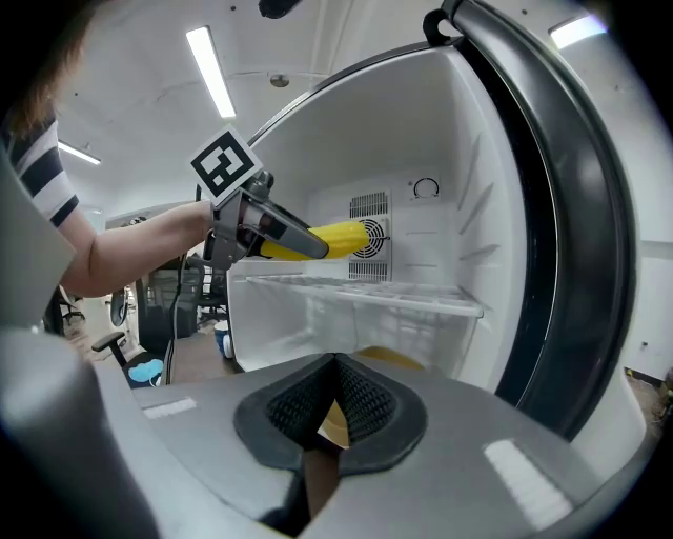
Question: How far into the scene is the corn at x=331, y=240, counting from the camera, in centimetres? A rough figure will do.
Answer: 20

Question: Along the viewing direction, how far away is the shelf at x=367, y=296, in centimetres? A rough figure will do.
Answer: 15

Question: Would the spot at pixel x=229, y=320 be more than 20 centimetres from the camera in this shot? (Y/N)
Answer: Y

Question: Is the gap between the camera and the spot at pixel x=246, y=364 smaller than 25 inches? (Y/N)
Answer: Y

